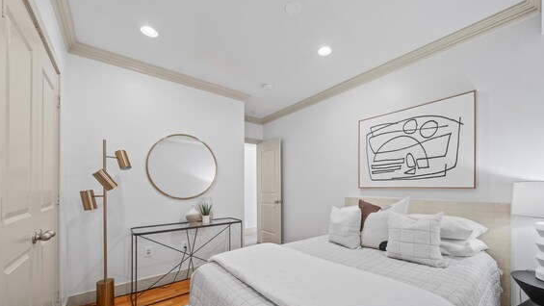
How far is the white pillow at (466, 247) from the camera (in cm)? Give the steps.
Edges: (440, 249), (488, 247)
Real size ≈ 37.8 cm
Size in pixels = √((488 - 440)² + (249 - 247)²) = 48 px
Focal length ≈ 240 px
Distance from the camera = focal length × real size / size in pixels = 240 × 37.8 / 48 = 189.0 cm
